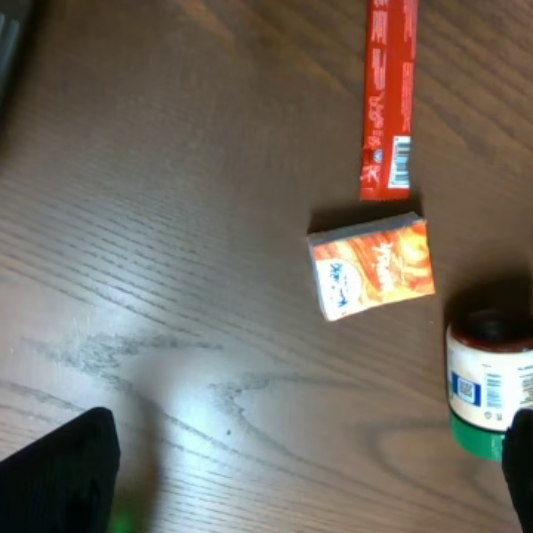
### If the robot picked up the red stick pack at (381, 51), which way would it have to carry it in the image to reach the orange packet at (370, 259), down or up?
Down.

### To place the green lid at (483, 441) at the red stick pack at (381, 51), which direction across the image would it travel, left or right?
Left.

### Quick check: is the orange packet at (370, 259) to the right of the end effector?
Yes.

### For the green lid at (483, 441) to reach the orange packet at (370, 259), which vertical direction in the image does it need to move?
Up.

